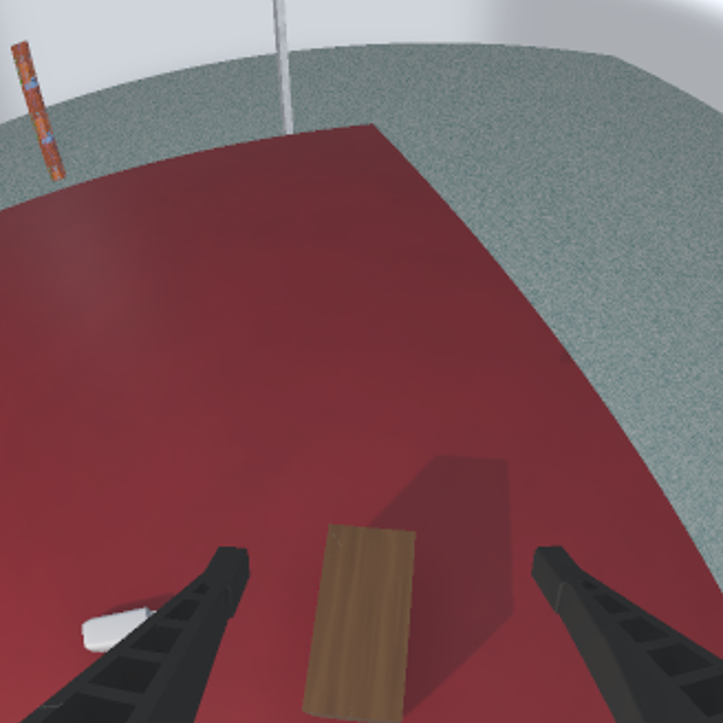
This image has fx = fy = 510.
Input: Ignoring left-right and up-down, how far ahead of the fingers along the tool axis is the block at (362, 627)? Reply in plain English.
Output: 5.1 cm in the pointing direction.
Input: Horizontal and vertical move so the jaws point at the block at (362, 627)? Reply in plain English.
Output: Approximately 0.9 cm to the left and 5.7 cm down.
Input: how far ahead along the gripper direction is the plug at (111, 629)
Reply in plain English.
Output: Roughly 7.3 cm.
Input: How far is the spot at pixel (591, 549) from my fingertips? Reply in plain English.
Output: 17.7 cm in a straight line.
